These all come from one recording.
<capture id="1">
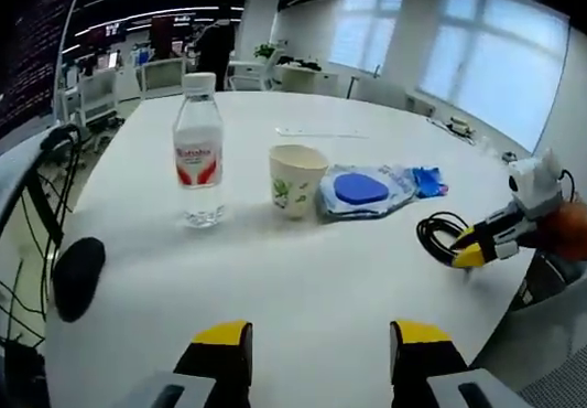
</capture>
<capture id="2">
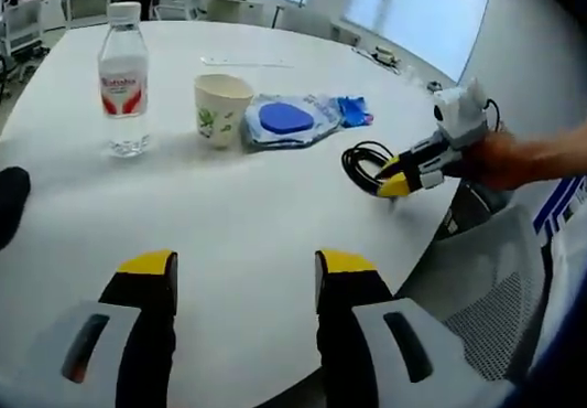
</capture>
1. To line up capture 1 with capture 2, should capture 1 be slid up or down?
up
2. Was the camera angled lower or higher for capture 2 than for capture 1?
lower
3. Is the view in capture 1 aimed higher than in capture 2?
yes
